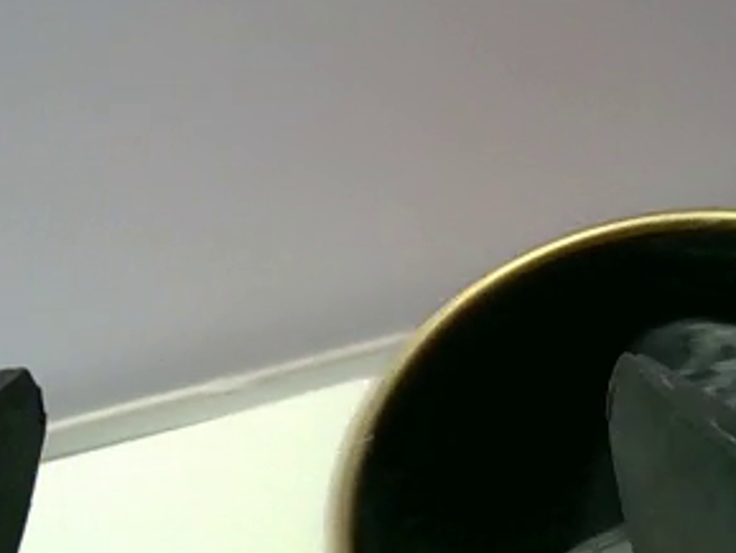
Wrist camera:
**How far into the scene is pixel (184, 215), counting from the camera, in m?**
0.643m

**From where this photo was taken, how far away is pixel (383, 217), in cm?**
65.6cm

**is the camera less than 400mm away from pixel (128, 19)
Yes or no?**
no

